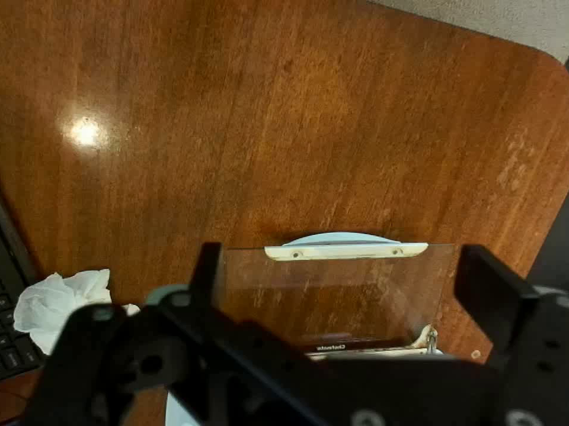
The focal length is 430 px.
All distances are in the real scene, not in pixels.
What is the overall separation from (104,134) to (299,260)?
266mm

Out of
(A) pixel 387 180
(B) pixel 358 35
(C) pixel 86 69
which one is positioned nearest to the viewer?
(C) pixel 86 69

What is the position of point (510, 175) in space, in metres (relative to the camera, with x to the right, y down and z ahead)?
(0.277, -0.046, 0.556)

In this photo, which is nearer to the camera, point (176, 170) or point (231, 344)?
point (231, 344)

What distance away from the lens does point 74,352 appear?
92 millimetres

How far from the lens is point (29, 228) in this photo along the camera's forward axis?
455mm

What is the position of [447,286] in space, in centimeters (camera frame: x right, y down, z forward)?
(21.6, 9.9, 59.5)

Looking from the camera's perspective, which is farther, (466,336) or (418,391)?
(466,336)

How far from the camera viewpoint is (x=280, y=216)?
1.700 feet

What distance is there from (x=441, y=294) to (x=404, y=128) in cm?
23.8

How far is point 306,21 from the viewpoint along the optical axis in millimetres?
439

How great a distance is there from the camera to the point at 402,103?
1.621ft

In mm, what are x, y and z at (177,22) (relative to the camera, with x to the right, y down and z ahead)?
(-103, -183, 413)

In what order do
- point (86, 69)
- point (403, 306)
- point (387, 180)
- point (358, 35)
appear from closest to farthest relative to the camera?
point (86, 69)
point (358, 35)
point (387, 180)
point (403, 306)

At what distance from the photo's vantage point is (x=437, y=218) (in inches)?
22.11

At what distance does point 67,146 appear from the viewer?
431 mm

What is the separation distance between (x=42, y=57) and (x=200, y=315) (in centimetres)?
39.2

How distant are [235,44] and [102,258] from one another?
0.279 meters

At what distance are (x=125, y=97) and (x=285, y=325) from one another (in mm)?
338

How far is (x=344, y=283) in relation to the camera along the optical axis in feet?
1.836

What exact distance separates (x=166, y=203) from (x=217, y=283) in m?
0.358

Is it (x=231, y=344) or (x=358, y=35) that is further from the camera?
(x=358, y=35)

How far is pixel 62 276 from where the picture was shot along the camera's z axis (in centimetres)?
48.4
